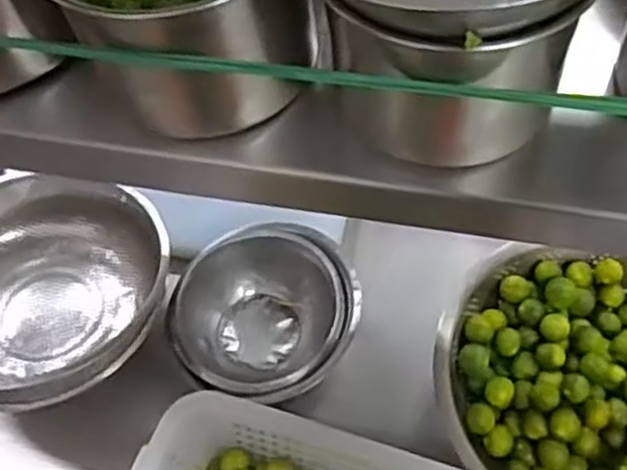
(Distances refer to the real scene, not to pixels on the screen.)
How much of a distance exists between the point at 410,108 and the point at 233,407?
1.213 ft

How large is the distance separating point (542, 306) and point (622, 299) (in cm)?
8.5

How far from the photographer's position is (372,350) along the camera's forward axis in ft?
2.436

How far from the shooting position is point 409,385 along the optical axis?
2.411 feet

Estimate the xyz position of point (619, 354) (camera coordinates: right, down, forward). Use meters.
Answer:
(0.273, 0.106, 0.661)

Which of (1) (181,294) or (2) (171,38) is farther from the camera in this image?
(1) (181,294)

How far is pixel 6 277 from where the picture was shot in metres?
0.737

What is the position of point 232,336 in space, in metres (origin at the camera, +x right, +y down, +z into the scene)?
(-0.075, 0.095, 0.736)

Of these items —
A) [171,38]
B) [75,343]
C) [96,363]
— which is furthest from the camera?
[75,343]

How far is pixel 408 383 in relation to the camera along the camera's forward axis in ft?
2.411

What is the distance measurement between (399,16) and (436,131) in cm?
7.6

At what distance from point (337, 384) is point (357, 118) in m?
0.449

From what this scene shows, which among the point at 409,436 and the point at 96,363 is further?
the point at 409,436

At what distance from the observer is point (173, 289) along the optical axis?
700 mm

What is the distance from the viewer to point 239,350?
73.0 centimetres

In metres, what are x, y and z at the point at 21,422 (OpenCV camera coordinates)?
(-0.274, 0.175, 0.761)

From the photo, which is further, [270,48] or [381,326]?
[381,326]

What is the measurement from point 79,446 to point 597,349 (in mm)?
493

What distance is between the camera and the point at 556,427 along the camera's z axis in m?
0.628

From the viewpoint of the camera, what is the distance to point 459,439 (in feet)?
1.994

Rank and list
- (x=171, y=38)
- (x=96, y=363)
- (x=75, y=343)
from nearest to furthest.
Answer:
1. (x=171, y=38)
2. (x=96, y=363)
3. (x=75, y=343)

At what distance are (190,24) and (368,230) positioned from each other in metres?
0.504

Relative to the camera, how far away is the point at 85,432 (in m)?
0.764
